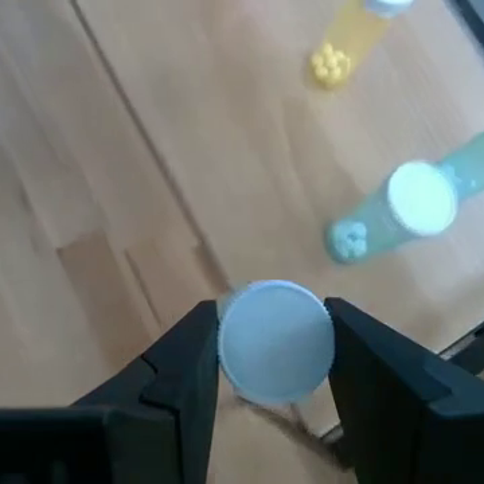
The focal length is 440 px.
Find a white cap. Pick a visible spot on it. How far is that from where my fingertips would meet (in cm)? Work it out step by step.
Where the fingertips would meet: pixel (277, 316), depth ≈ 10.9 cm
White cap: pixel (274, 342), depth ≈ 9.2 cm
Ahead = object depth - fingertip depth = 9.2 - 10.9 = -1.7 cm
Right of the fingertips ≈ -0.2 cm
Down from the fingertips ≈ 0.3 cm
Straight-line distance = √(ahead² + right² + down²) = √((-1.7)² + (-0.2)² + 0.3²) = 1.7 cm
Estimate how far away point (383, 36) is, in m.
0.240
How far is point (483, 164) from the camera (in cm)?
18.4
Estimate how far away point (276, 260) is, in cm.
19.9
